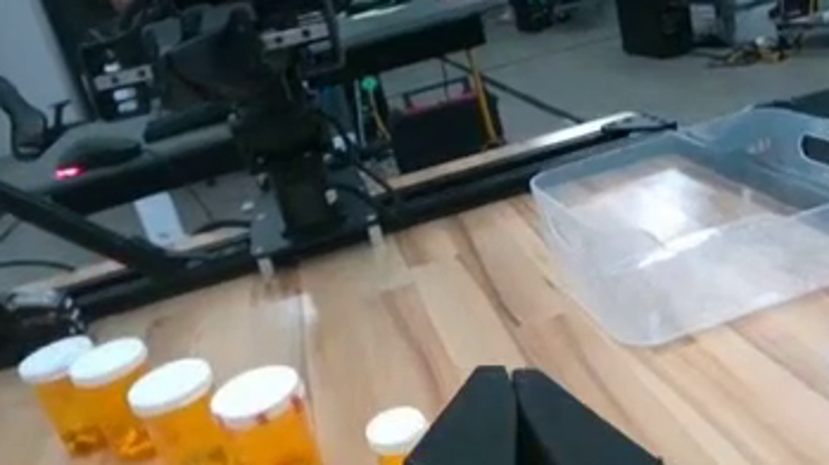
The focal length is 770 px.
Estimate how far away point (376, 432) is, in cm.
33.6
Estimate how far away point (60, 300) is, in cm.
65.9
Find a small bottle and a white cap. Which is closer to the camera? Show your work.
Small bottle: pixel (393, 430), depth ≈ 33.5 cm
White cap: pixel (172, 387), depth ≈ 41.2 cm
Compare the depths: 33.5 < 41.2
Answer: small bottle
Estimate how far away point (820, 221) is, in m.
0.452
